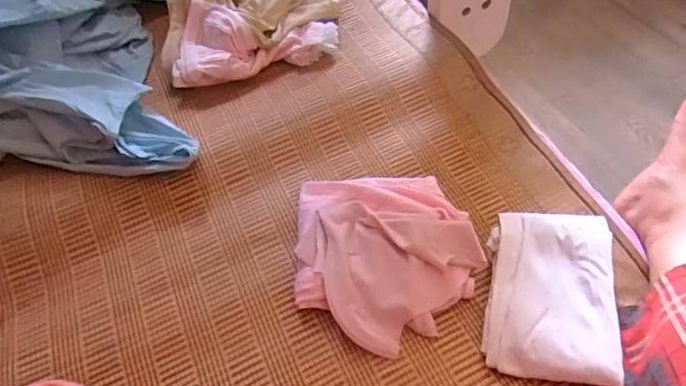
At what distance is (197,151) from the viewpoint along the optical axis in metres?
0.576

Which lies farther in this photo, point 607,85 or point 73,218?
point 607,85

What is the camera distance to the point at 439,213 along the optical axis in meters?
0.528

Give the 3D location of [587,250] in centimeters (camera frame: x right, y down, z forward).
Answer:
(21.8, 5.1, 48.0)

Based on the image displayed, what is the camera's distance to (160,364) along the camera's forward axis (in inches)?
19.10

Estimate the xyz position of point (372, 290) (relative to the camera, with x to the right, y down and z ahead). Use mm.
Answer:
(27, 86, 487)

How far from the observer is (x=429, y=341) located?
478 mm

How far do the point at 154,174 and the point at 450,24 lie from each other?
1.379 ft

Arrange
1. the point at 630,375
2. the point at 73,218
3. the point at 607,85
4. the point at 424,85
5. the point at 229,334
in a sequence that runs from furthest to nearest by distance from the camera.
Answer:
the point at 607,85
the point at 424,85
the point at 73,218
the point at 229,334
the point at 630,375

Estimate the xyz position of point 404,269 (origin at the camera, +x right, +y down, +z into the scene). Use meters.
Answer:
(0.055, 0.069, 0.489)

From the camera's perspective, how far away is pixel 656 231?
0.517 meters

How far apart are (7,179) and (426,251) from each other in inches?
17.81

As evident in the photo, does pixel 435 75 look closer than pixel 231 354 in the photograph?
No

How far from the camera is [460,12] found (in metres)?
0.719

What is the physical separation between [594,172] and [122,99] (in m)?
0.913

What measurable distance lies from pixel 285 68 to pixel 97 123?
23.0 centimetres

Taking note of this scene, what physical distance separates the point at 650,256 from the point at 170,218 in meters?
0.477

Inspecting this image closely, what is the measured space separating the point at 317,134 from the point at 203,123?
0.436ft

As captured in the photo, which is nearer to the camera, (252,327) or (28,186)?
(252,327)

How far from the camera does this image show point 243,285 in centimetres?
52.3

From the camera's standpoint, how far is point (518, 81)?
1.299 m

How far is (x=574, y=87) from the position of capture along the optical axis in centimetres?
128.6

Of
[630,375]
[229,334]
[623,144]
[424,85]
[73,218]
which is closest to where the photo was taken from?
[630,375]
